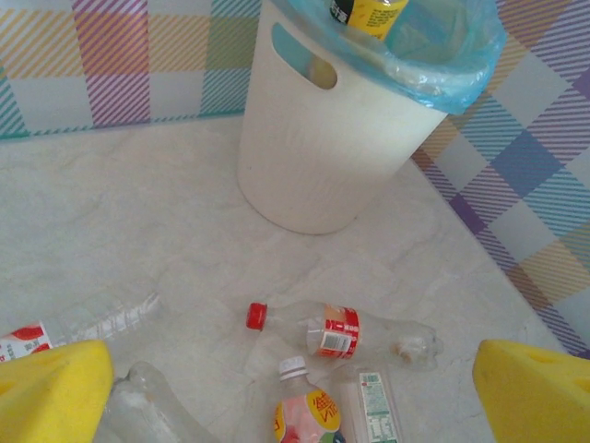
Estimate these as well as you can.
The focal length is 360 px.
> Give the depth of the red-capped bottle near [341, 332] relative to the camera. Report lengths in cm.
41 cm
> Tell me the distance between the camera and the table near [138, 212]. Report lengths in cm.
49 cm
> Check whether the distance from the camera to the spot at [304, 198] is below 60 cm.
Yep
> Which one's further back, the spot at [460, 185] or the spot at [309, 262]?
The spot at [460, 185]
